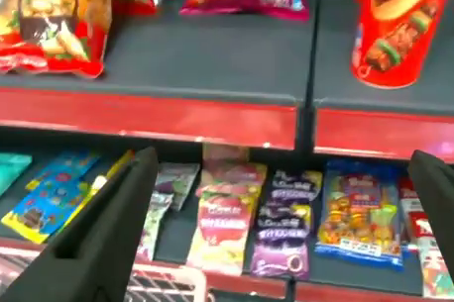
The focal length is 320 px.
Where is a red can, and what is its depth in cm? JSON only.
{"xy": [401, 14], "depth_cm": 24.7}
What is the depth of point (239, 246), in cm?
63.1
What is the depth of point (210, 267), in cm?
61.8
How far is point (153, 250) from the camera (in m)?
0.640
